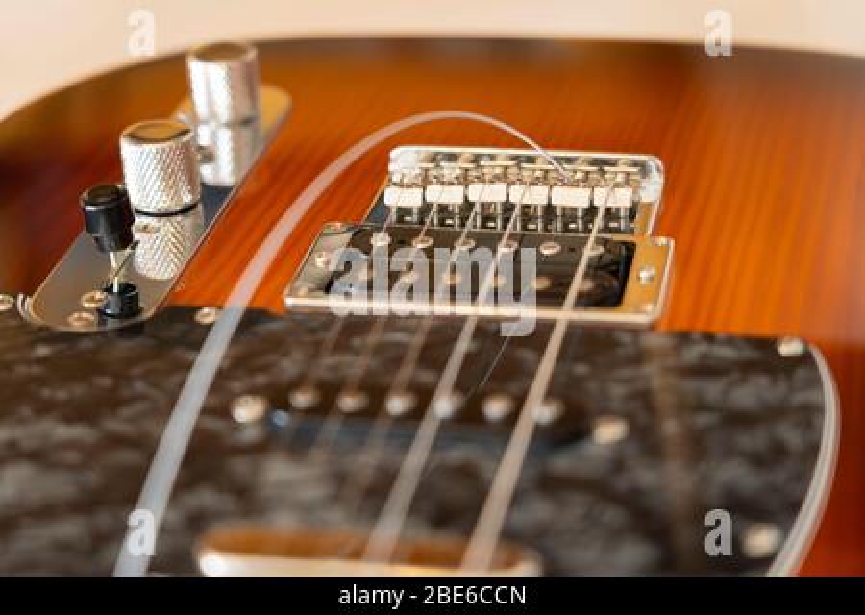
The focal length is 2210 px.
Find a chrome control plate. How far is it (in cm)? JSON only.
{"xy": [158, 231], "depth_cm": 49.6}
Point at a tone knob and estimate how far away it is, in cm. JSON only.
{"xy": [160, 166], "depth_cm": 49.6}
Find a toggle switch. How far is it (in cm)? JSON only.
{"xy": [114, 245], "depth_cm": 47.2}
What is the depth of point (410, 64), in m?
0.59
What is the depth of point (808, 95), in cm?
55.5
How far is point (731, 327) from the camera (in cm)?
44.8
